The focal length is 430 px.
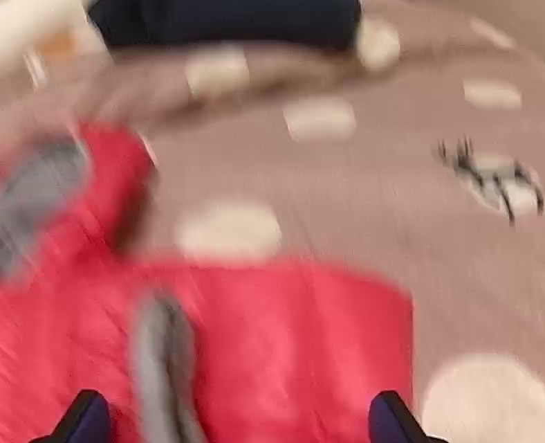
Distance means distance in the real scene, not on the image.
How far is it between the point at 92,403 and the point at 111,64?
0.40m

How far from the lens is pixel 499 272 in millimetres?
211

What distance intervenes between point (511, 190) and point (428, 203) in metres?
0.06

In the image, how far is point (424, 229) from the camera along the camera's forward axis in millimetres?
246

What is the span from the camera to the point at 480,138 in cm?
32.1

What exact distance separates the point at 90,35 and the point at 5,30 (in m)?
0.13

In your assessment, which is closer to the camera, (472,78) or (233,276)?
(233,276)

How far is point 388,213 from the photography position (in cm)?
26.1

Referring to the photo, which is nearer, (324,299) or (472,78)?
(324,299)

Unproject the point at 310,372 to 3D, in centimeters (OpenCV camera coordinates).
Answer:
(1.4, 5.1, 13.9)

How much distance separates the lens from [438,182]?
278 millimetres

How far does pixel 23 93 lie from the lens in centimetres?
38.0

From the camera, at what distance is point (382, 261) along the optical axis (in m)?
0.23

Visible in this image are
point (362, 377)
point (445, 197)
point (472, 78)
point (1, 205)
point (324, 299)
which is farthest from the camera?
point (472, 78)

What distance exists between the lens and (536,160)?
0.29 m

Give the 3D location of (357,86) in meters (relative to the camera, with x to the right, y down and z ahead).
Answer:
(0.092, -0.147, 0.438)

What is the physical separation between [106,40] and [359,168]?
1.142 feet

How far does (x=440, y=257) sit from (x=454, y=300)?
1.25 inches

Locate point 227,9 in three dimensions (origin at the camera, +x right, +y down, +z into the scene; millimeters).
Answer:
(-44, -231, 419)

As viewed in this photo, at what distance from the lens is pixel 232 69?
0.42 metres

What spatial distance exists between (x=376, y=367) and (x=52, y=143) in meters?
0.32

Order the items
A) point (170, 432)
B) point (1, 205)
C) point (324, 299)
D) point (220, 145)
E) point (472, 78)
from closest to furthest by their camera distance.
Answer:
point (170, 432) < point (324, 299) < point (1, 205) < point (220, 145) < point (472, 78)

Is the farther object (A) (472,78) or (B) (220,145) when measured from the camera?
(A) (472,78)
